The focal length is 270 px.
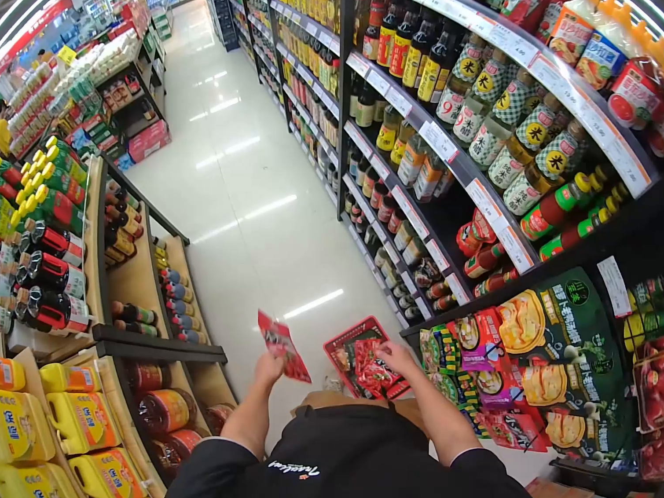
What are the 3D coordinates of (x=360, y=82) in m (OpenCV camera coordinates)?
(0.092, -0.542, 0.763)

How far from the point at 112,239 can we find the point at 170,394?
0.664 meters

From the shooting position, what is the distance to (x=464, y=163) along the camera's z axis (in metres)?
0.497

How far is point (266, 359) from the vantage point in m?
0.663

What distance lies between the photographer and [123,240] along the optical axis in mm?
857

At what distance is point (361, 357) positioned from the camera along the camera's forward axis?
121.2 cm

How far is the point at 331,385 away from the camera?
3.995 feet

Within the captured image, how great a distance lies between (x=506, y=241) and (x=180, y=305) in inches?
52.72

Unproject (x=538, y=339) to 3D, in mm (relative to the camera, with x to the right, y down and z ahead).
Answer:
(400, 177, 392)

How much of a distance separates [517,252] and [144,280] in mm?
1223

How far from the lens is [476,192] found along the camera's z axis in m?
0.488

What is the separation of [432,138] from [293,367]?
72.9 cm

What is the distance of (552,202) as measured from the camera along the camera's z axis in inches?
13.85

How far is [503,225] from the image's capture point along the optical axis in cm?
45.3

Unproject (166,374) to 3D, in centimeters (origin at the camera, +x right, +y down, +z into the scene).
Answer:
(-59.7, 45.2, 76.8)

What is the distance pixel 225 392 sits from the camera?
1115mm
